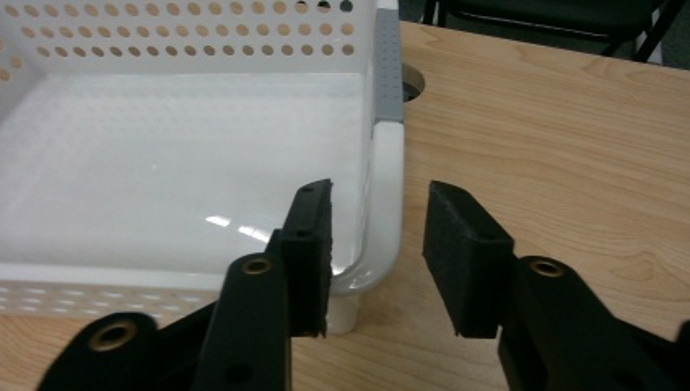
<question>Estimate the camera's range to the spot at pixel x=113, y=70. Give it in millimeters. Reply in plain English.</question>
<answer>The camera is separated from the spot at pixel x=113, y=70 by 279 millimetres.</answer>
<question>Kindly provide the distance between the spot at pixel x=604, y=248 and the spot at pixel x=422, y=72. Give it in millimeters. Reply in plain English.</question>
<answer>The spot at pixel x=422, y=72 lies at a distance from the spot at pixel x=604, y=248 of about 170 millimetres.</answer>
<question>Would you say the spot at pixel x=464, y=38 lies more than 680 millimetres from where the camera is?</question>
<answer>No.</answer>
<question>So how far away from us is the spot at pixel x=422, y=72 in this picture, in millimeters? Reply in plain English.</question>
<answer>Seen from the camera, the spot at pixel x=422, y=72 lies at a depth of 274 millimetres.</answer>
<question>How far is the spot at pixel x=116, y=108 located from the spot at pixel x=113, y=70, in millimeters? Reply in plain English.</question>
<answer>The distance separating the spot at pixel x=116, y=108 and the spot at pixel x=113, y=70 is roughly 41 millimetres.</answer>
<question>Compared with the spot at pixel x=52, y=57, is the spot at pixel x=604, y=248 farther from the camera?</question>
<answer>No.</answer>
